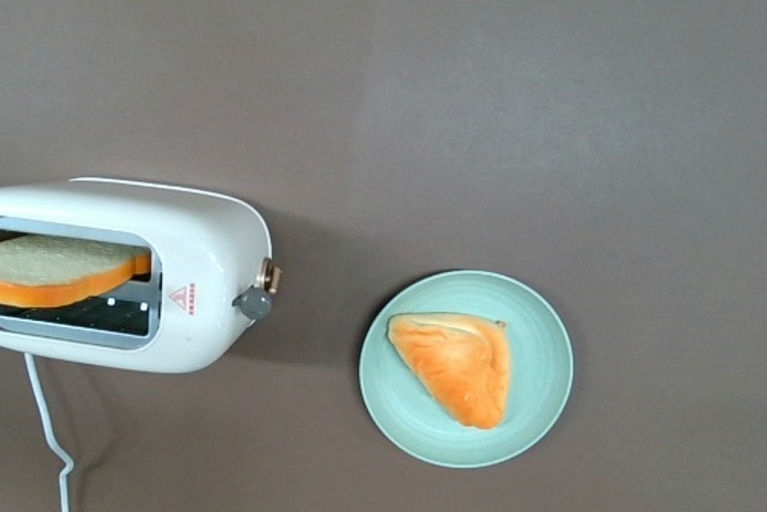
Moving the green plate at (402, 408) over to the toaster requires a horizontal shift in the frame to the left.
The vertical direction in the picture that takes the green plate at (402, 408) to the toaster is up.
